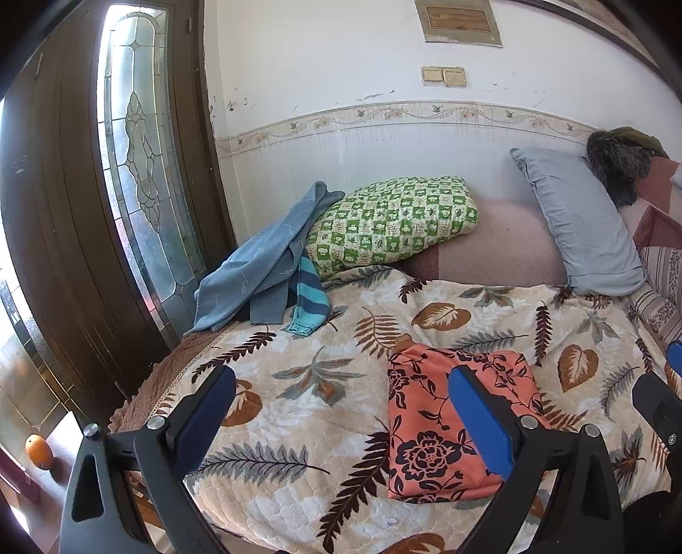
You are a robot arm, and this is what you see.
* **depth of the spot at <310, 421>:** 0.367 metres
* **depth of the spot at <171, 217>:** 0.866 metres
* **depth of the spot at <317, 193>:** 0.794 metres
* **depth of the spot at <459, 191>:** 0.688 metres
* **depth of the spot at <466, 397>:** 0.093 metres
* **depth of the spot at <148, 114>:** 0.627 metres
